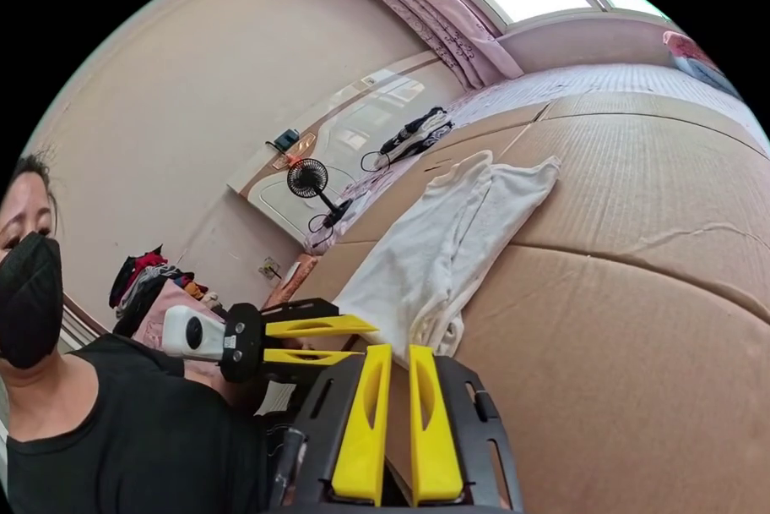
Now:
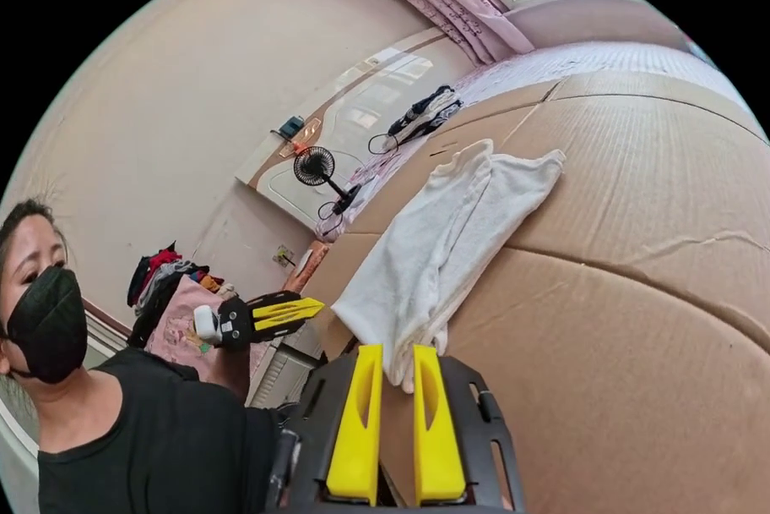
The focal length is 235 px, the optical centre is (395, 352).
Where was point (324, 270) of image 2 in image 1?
[315, 279]
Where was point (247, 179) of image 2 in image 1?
[239, 188]
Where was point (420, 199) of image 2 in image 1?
[418, 206]
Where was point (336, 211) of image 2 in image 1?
[326, 224]
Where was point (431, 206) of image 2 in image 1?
[432, 210]
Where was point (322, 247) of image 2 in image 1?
[311, 259]
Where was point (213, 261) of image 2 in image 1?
[198, 268]
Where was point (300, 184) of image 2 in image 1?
[291, 196]
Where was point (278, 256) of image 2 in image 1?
[264, 268]
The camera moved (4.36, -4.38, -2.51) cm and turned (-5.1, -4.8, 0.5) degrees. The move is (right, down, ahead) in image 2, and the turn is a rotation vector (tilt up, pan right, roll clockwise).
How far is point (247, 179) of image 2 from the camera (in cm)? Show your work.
Same point in image 1: (239, 188)
Lens distortion: too large to triangulate
Depth by eye ≈ 152.6 cm
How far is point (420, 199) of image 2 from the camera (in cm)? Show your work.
Same point in image 1: (418, 206)
Lens distortion: too large to triangulate
Depth by eye ≈ 58.4 cm
